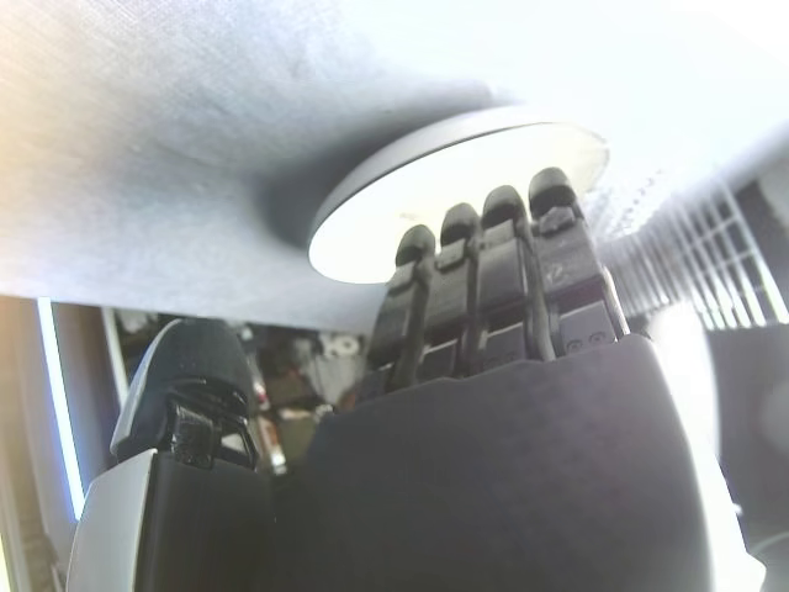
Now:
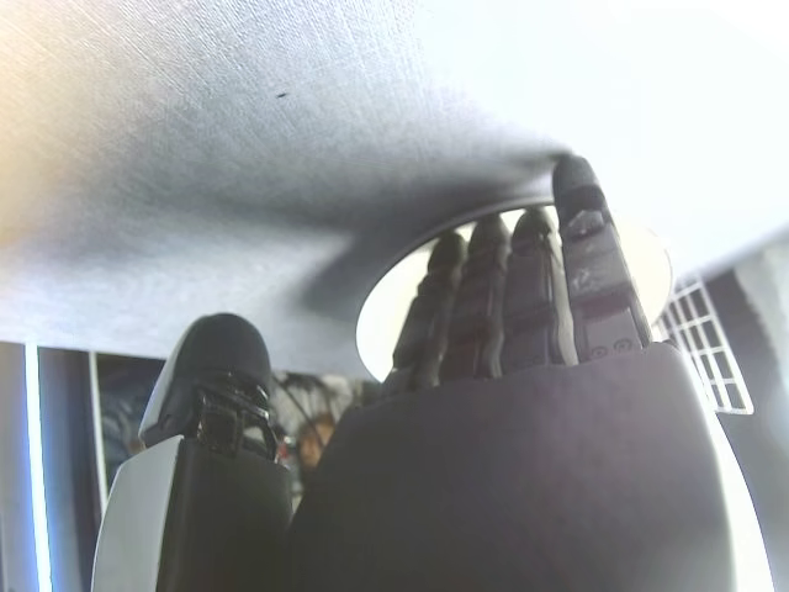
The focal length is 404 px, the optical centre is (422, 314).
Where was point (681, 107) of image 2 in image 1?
out of view
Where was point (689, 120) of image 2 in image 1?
out of view
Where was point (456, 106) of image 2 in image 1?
out of view
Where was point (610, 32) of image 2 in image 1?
out of view
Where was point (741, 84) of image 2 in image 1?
out of view
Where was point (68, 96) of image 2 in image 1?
out of view
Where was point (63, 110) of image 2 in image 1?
out of view
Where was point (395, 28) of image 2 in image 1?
out of view
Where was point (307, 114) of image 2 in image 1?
out of view
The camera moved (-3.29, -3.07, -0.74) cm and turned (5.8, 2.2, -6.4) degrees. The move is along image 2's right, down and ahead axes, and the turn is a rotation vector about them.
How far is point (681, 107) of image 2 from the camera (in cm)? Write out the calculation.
Same point in image 1: out of view, so can't triangulate
Depth ≈ 15.1 cm
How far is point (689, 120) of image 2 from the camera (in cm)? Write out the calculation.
Same point in image 1: out of view, so can't triangulate
Depth ≈ 15.9 cm
